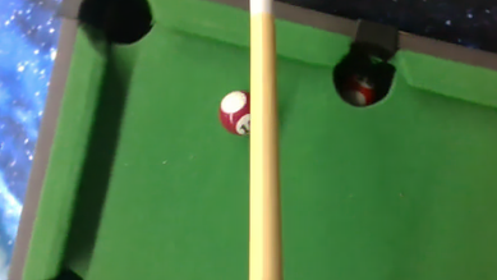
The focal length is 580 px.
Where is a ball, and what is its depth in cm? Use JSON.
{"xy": [234, 114], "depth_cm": 31.1}
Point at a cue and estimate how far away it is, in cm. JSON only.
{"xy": [265, 180], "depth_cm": 18.2}
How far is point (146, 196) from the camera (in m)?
0.34
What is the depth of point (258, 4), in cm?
21.9
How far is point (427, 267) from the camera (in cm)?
34.0
